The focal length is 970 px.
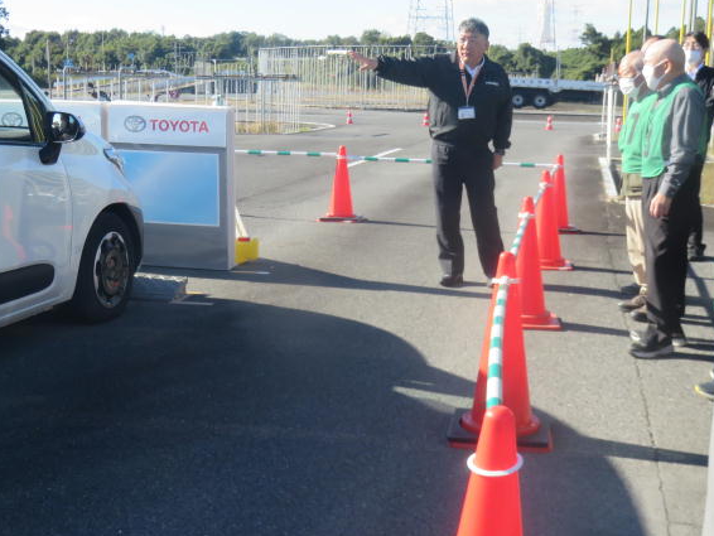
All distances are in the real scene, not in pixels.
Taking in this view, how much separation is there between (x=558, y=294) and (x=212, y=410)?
397 cm

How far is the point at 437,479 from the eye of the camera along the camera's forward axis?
14.3 ft

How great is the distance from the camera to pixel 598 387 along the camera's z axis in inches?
227

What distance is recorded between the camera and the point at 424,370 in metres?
6.07

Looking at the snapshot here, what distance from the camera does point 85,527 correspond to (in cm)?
386

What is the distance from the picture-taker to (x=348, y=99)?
46254 millimetres

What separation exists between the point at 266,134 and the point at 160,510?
26801 millimetres

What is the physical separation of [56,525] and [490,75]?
542 centimetres

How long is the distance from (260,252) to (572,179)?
369 inches

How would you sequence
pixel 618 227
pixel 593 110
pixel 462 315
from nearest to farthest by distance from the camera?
pixel 462 315
pixel 618 227
pixel 593 110

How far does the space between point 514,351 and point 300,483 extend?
1194 mm

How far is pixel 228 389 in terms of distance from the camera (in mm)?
5590

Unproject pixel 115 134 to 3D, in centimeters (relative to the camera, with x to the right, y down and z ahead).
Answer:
(-220, -122, 892)

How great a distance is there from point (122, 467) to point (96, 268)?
8.41 ft

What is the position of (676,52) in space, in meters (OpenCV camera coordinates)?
(2.07, -1.40, 6.30)

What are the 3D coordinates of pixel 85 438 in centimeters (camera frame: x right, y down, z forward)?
(-134, 84, 480)

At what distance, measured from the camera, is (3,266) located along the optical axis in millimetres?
5622

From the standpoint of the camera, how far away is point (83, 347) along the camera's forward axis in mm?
6375

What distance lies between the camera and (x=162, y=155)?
29.1 feet

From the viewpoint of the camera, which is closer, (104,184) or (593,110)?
(104,184)

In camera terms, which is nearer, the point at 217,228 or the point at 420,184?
the point at 217,228

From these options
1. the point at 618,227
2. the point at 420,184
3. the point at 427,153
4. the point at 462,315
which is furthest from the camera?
the point at 427,153

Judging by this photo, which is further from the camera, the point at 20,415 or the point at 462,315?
the point at 462,315
